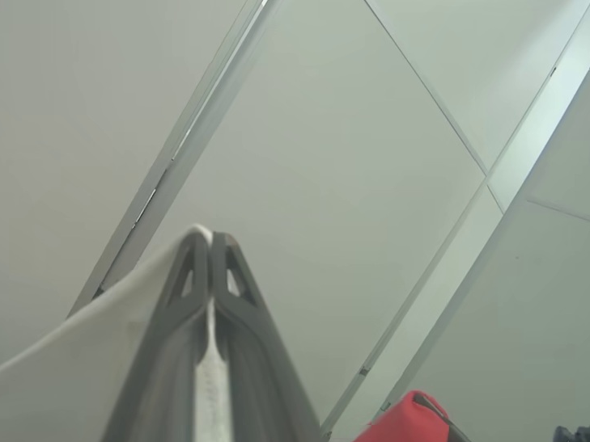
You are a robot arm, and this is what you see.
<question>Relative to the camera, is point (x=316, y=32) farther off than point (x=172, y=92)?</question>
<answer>Yep.</answer>
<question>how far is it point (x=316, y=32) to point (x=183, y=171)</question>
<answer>367 millimetres.</answer>
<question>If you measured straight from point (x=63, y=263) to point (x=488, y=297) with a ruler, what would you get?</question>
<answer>1122 millimetres.</answer>
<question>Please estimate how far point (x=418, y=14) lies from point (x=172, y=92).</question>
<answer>608 millimetres.</answer>
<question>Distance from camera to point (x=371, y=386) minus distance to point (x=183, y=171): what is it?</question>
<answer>718 millimetres.</answer>
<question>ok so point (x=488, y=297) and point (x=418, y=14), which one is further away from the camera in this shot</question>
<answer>Point (x=488, y=297).</answer>
